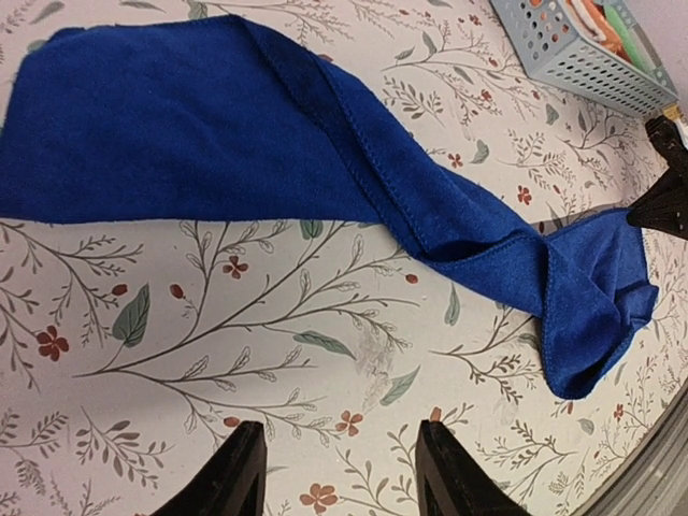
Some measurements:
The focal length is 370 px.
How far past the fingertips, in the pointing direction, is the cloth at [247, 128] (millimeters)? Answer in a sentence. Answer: The axial distance from the jaws to the cloth at [247, 128] is 148 mm.
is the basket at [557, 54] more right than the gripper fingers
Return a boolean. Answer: true
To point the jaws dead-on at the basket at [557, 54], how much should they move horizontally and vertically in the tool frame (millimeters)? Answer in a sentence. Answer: The alignment correction needed for the basket at [557, 54] in the gripper frame is 198 mm right and 139 mm up.
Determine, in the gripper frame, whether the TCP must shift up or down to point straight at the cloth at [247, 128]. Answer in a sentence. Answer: In the tool frame, pointing straight at the cloth at [247, 128] requires the gripper to move up.
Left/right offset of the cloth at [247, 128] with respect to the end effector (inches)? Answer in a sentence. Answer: Laterally, the cloth at [247, 128] lies away from the gripper tips by 2.1 in left.
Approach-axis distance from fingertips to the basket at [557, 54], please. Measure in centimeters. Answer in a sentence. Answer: Moving straight along its axis, the tool tip reaches the level of the basket at [557, 54] after 25.5 cm.
